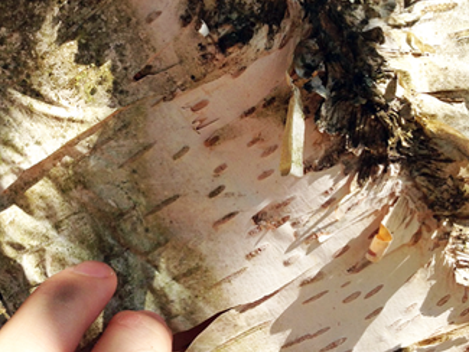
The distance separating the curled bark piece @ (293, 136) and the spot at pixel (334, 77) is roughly 20 mm.
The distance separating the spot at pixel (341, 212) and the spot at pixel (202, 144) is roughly 46 mm.
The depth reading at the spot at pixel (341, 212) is 262 mm.
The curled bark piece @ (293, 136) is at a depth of 248 mm.
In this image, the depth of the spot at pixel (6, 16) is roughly 255 mm.
